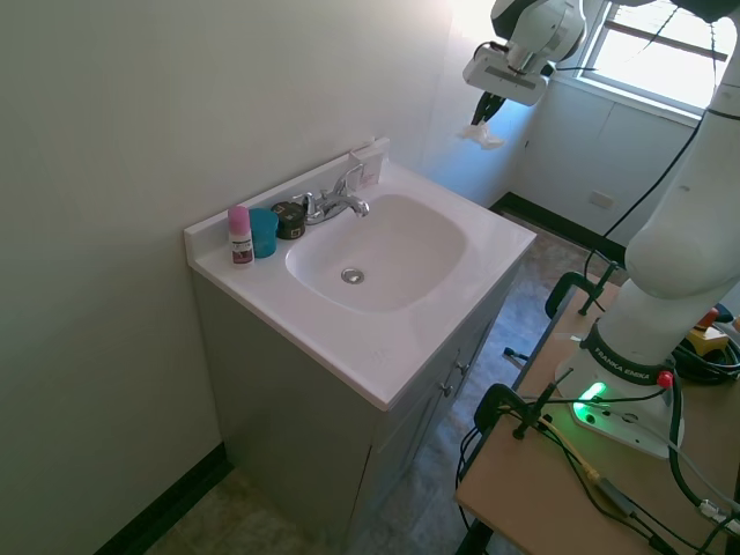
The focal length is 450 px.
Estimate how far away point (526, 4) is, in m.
0.782
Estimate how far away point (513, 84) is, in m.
1.025
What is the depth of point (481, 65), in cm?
97.5
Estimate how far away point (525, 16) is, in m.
0.810
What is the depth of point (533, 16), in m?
0.816
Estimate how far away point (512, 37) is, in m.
0.856
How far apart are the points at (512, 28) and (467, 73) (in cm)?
16.5
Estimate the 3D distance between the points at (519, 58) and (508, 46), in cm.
3.7
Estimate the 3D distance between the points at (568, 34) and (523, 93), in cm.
21.3
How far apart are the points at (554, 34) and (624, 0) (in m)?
0.164
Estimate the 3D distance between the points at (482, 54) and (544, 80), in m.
0.163
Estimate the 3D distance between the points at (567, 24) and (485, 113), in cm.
27.6
